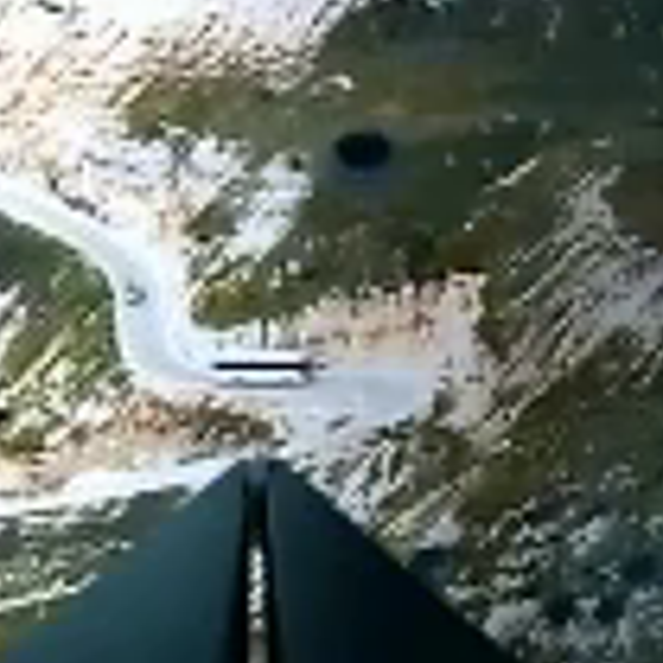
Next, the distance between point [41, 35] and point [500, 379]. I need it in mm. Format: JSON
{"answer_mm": 146}

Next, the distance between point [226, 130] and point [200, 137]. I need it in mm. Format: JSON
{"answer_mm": 7}

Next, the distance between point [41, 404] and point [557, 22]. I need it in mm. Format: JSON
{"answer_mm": 170}

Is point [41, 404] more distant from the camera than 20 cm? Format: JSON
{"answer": true}

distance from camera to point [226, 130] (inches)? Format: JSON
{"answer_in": 13.9}

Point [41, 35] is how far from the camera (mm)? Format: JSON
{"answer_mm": 329}

